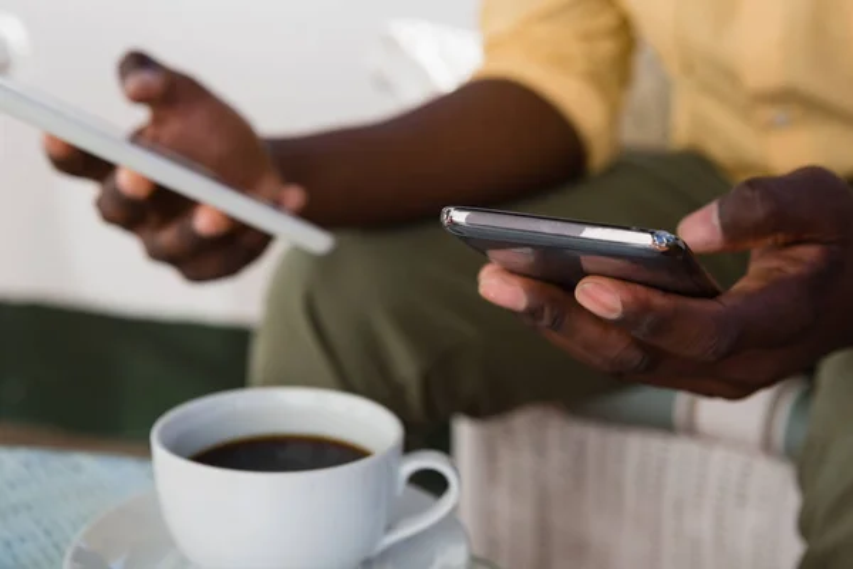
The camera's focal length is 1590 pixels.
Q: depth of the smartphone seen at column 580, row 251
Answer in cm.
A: 53.7 cm.
